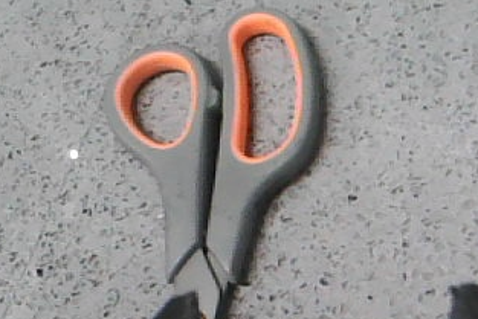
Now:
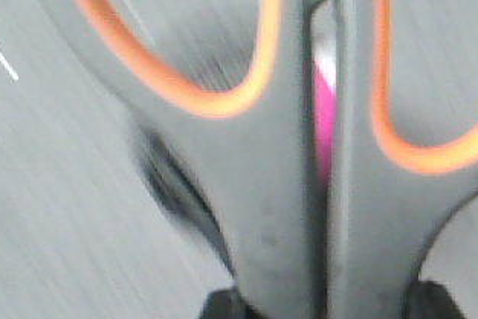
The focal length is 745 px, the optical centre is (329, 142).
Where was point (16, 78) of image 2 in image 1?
out of view
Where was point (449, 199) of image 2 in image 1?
moved
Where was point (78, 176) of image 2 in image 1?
out of view
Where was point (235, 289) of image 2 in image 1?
on the gripper
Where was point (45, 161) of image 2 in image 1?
out of view
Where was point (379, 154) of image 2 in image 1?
moved
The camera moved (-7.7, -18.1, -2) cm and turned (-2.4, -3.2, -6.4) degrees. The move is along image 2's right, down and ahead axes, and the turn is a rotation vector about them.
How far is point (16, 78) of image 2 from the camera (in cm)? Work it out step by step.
Same point in image 1: out of view, so can't triangulate
Depth ≈ 45.1 cm
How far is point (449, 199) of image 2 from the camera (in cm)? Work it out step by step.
Same point in image 1: it moved, so can't triangulate
Depth ≈ 10.7 cm
